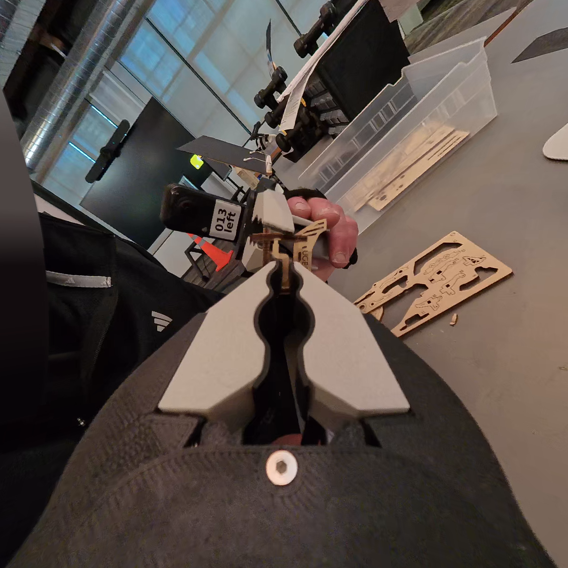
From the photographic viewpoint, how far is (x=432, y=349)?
24.6 centimetres

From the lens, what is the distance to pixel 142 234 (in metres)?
3.709

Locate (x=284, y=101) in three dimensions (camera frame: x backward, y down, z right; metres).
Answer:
(-1.071, -0.739, 0.002)

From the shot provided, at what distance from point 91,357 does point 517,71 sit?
686 millimetres

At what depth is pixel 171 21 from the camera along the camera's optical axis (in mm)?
3792

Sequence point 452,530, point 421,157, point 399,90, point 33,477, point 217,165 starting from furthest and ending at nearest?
point 217,165
point 399,90
point 421,157
point 33,477
point 452,530

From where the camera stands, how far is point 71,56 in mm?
3201

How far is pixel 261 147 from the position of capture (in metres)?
2.176

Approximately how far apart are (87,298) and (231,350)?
0.770ft

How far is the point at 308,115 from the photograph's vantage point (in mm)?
1063

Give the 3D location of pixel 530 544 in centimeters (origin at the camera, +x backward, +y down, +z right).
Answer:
(-4.3, 4.4, 4.1)

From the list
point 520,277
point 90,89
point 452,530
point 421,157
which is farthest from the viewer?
point 90,89

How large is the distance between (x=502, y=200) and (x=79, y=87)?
4.943 meters

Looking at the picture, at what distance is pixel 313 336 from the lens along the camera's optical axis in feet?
0.279

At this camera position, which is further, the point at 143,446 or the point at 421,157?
the point at 421,157

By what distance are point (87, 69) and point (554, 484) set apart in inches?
198.24

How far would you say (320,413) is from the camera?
7.2 centimetres

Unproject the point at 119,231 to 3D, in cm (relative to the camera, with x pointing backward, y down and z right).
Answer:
(-366.1, -71.8, -230.5)

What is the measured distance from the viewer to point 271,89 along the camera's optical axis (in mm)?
1088

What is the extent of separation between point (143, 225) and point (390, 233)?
3.959 m

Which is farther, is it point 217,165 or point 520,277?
point 217,165

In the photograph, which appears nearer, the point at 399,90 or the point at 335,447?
the point at 335,447
